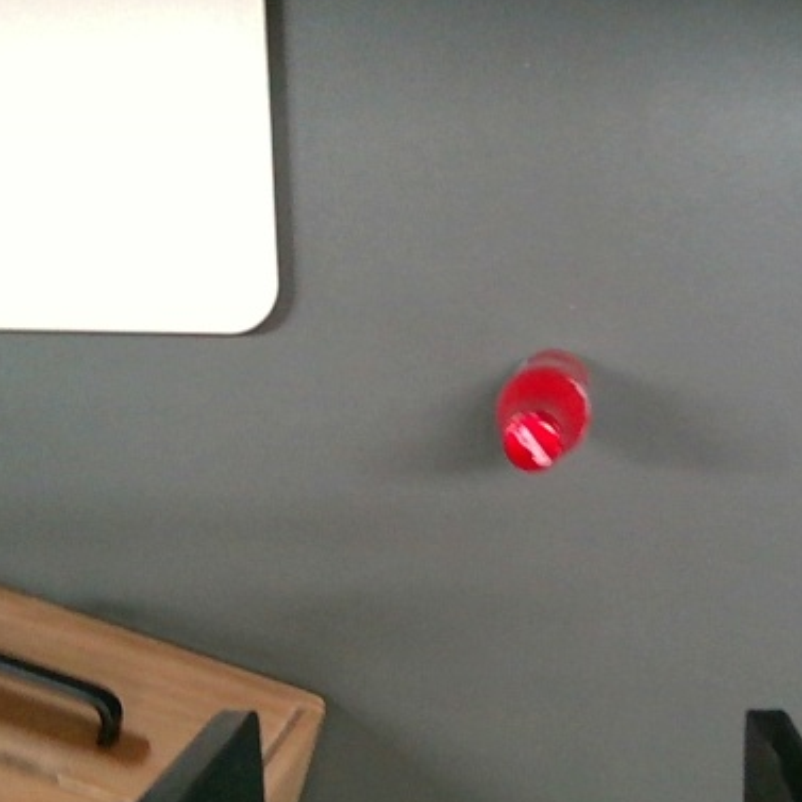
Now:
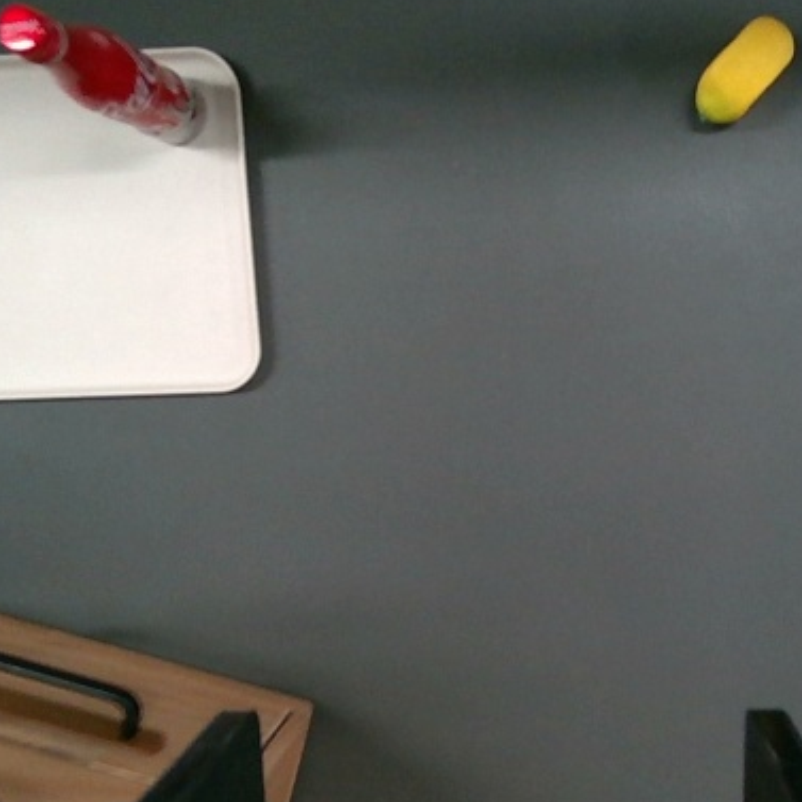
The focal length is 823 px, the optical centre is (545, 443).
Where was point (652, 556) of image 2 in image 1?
[732, 554]
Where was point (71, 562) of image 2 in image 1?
[51, 523]
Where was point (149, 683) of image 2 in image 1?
[138, 671]
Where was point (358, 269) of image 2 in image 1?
[401, 190]
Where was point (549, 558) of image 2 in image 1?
[611, 550]
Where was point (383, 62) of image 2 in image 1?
out of view
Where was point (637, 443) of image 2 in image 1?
[725, 421]
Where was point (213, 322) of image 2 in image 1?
[223, 247]
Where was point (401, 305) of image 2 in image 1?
[451, 237]
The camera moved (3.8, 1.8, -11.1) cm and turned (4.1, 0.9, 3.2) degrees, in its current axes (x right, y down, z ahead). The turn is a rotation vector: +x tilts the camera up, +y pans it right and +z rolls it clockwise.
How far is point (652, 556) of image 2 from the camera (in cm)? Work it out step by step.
Match in image 1: (732, 554)
Lens distortion: small
Without the rotation = (732, 554) rotated by (-4.1, -0.9, -3.2) degrees = (728, 604)
Parallax in x = 728 - 652 = 76 px
Pixels from centre = 728 - 545 = 183 px
Depth = (focal length * move right - pixels from centre * move ahead) / parallax = (823 * 3.8 - 183 * (-11.1)) / 76 = (3127.4 - (-2031.3)) / 76 = 5158.7 / 76 = 67.9 cm
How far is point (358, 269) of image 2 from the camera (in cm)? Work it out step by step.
Match in image 1: (401, 190)
Lens distortion: small
Without the rotation = (401, 190) rotated by (-4.1, -0.9, -3.2) degrees = (378, 261)
Parallax in x = 378 - 358 = 20 px
Pixels from centre = 378 - 545 = -167 px
Depth = (focal length * move right - pixels from centre * move ahead) / parallax = (823 * 3.8 - (-167) * (-11.1)) / 20 = (3127.4 - 1853.7) / 20 = 1273.7 / 20 = 63.7 cm
